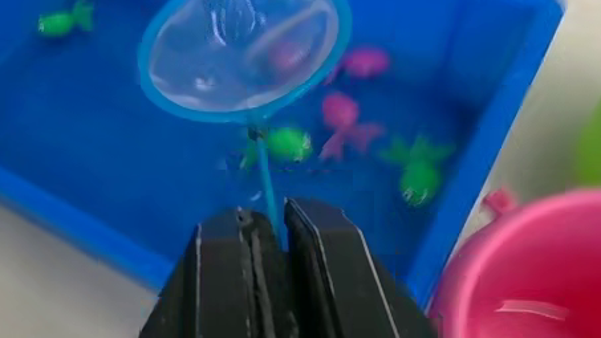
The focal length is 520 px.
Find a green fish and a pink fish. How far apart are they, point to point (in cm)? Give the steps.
Green fish: pixel (421, 180), depth ≈ 25.1 cm
Pink fish: pixel (341, 110), depth ≈ 27.3 cm
Gap in the image plane ≈ 5.2 cm
Depth gap = 27.3 − 25.1 = 2.2 cm
Straight-line distance = √(gap in the image plane² + depth gap²) = √(5.2² + 2.2²) = 5.6 cm
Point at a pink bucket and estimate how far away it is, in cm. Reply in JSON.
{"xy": [541, 302], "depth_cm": 21.9}
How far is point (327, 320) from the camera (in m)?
0.062
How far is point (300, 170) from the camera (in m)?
0.266
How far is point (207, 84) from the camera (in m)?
0.194
